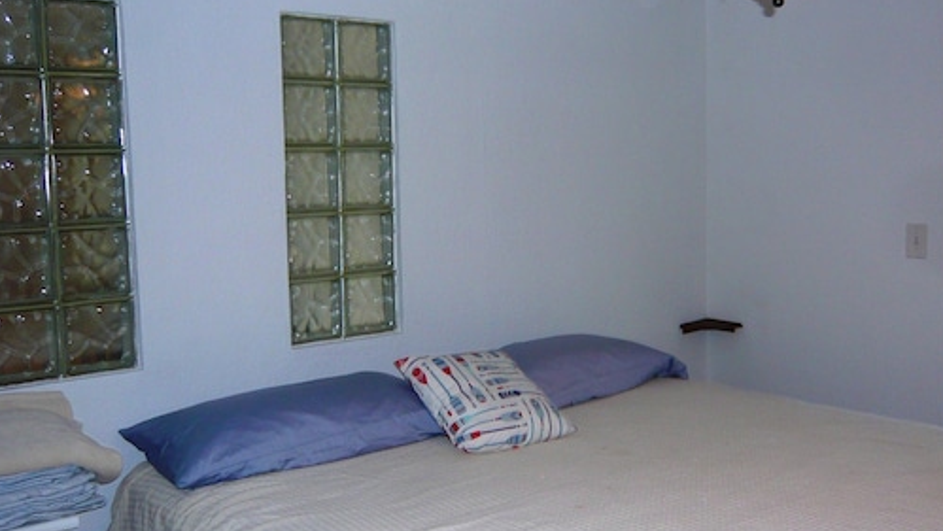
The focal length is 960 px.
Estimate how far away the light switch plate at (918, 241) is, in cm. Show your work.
Edges: (917, 223), (916, 259)
Actual size ≈ 13.2 cm
Size in the image = √((917 − 916)² + (259 − 223)²) = 36 px
Distance = focal length × actual size ÷ size in the image = 960 × 13.2 ÷ 36 = 352.0 cm
